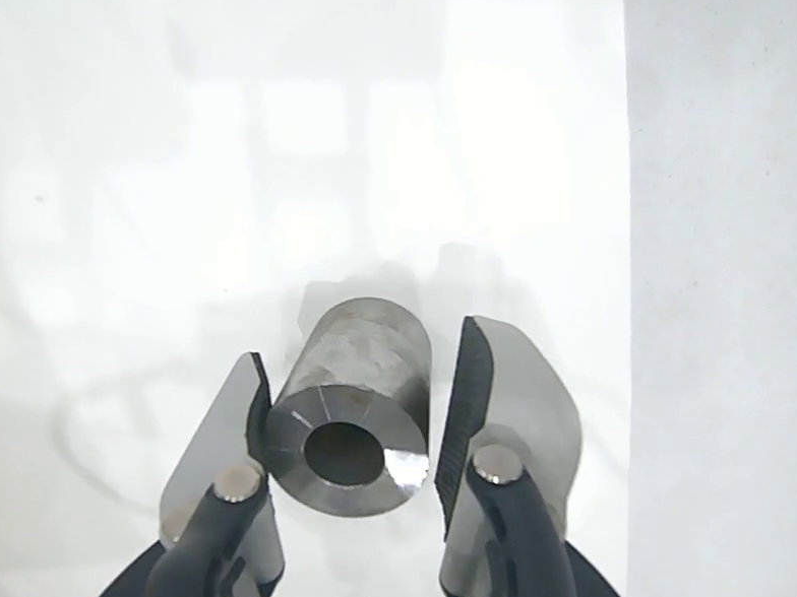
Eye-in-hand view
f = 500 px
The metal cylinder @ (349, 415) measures 0.032 m across.
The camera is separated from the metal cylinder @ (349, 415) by 0.098 m.
